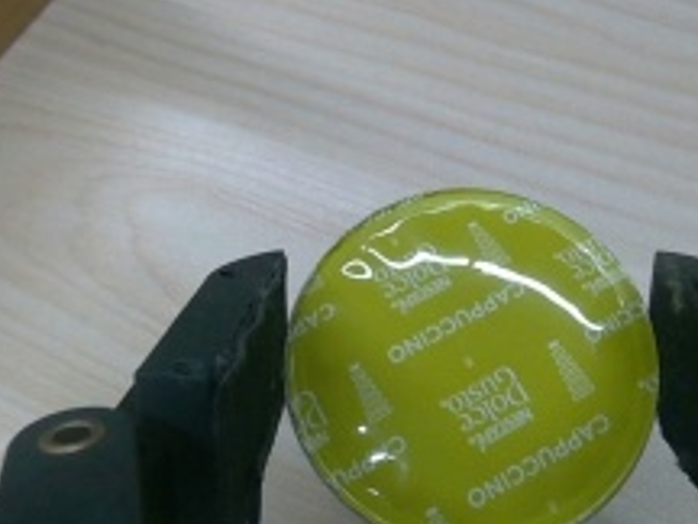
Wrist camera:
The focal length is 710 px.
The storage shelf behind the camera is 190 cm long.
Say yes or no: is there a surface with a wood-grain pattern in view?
Yes, there is.
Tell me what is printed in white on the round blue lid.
The lid is yellow-green, not blue.
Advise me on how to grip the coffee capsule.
Hold its rim gently; avoid puncturing the lid.
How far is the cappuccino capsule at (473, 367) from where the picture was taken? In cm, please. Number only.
8.2
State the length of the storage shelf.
190 cm
